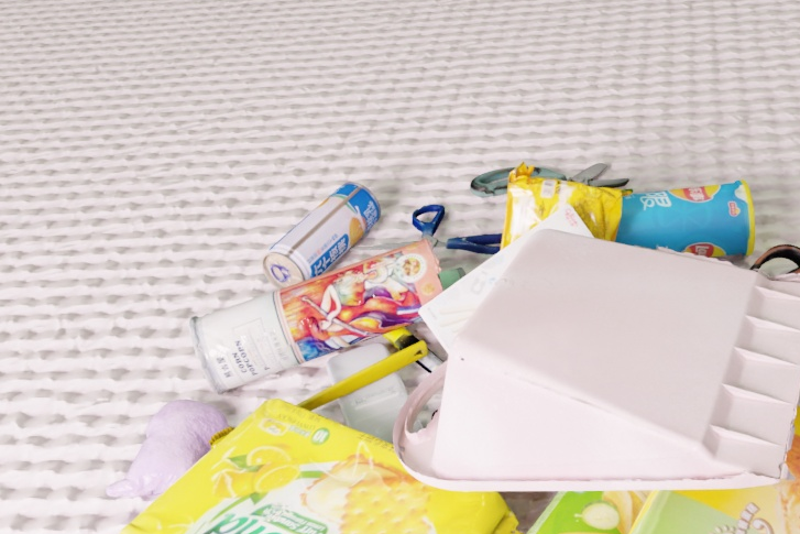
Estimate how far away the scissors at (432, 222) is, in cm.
99.8
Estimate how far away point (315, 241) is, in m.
0.98
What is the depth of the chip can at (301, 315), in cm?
87.5
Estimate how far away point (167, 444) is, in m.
0.78
